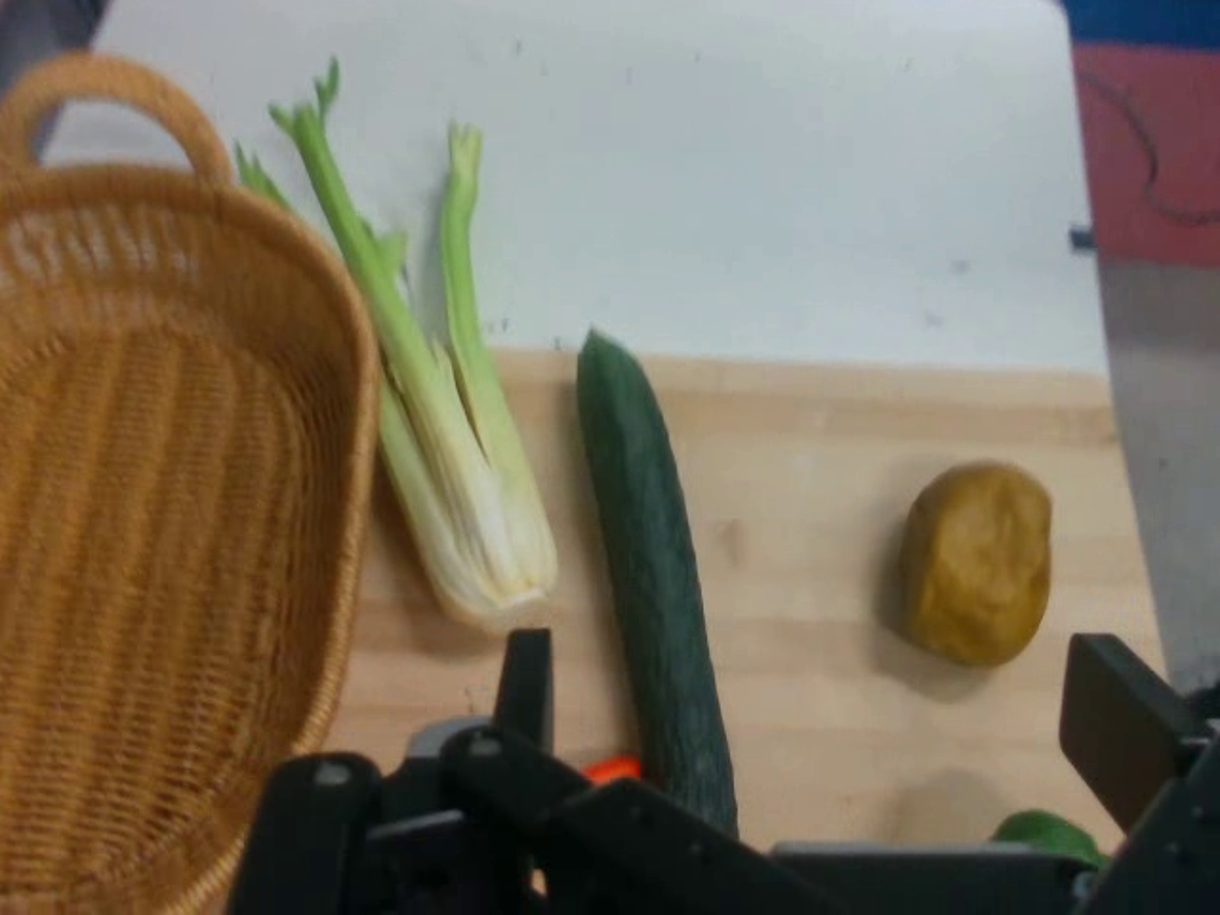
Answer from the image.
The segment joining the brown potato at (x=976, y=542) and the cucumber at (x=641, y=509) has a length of 13.8 cm.
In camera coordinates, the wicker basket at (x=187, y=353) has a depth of 56.0 cm.
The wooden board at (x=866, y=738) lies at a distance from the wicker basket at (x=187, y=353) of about 36.2 cm.
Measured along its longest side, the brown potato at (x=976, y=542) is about 8.4 cm.
